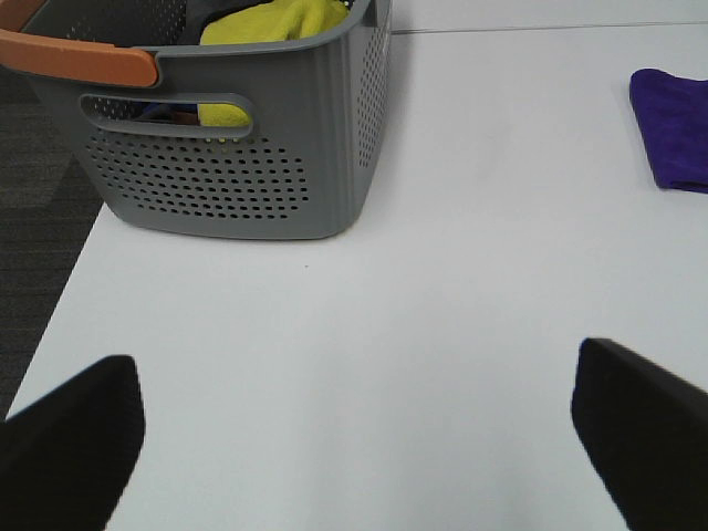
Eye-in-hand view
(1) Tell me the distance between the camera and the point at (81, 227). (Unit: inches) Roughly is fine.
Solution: 56 inches.
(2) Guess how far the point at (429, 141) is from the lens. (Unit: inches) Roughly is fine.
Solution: 20 inches.
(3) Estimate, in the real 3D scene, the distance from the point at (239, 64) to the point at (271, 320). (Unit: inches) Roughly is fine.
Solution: 7 inches.
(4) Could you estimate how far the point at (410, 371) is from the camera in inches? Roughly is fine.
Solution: 14 inches.
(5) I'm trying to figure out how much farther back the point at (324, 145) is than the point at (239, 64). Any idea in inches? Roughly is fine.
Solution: 2 inches.
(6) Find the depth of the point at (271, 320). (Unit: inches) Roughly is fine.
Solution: 15 inches.
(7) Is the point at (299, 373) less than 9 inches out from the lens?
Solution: No.
